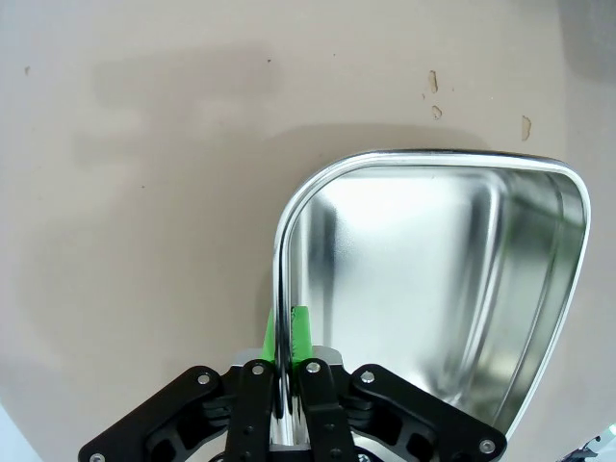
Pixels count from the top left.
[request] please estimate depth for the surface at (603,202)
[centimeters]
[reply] It's about 17.1 cm away.
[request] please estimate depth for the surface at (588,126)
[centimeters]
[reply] It's about 15.3 cm away.
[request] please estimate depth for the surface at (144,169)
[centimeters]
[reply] It's about 14.1 cm away.
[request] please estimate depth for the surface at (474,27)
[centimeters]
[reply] It's about 13.1 cm away.
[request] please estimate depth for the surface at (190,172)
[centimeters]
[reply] It's about 14.4 cm away.
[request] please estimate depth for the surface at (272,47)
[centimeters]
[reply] It's about 12.9 cm away.
